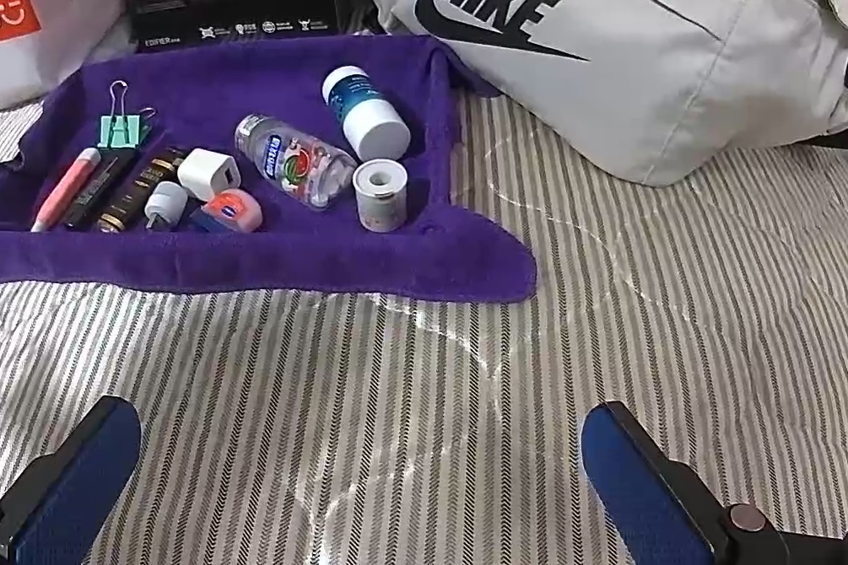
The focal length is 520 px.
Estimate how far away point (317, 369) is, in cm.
25.3
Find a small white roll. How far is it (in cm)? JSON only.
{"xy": [382, 180], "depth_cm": 28.9}
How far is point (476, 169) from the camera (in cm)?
33.0
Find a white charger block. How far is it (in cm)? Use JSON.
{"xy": [208, 172], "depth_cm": 30.6}
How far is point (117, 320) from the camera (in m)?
0.28
